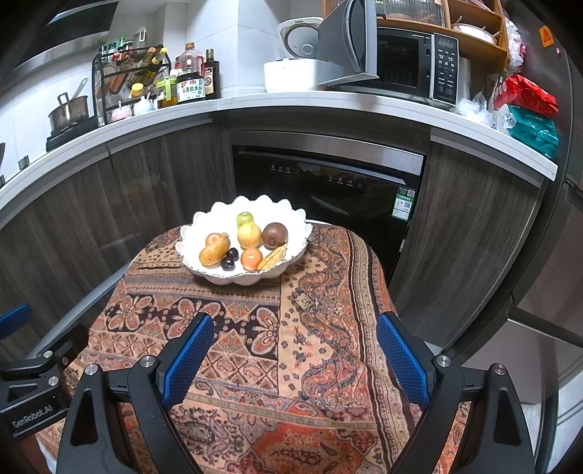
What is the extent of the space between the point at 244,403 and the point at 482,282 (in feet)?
2.142

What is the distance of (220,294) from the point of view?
1.322 feet

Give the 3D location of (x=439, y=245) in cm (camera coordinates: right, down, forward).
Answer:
(38.1, -1.3, 50.5)

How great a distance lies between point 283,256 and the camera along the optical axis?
17.91 inches

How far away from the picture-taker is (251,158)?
0.676 metres

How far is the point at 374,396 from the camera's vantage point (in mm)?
245

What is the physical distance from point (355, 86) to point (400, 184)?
40.0 cm

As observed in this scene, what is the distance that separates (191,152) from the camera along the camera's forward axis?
0.608 metres

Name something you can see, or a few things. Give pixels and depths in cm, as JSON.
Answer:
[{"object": "pear", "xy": [214, 250], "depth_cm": 42.2}, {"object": "cloth", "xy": [291, 384], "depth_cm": 27.0}, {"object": "dark dishwasher", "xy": [328, 182], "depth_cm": 59.2}, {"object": "bowl", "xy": [188, 232], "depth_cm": 46.9}]

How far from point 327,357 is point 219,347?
166mm

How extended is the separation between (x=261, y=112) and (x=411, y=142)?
420 mm

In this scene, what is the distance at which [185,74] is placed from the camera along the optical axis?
0.521 metres

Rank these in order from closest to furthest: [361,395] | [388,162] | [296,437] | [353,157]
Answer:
[296,437], [361,395], [388,162], [353,157]

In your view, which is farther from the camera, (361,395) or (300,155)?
(300,155)

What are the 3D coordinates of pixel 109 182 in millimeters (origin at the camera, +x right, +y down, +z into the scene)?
(-471, -173, 409)

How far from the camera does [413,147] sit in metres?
0.417

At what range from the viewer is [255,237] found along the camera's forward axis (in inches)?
18.58

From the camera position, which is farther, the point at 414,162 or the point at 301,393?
the point at 414,162
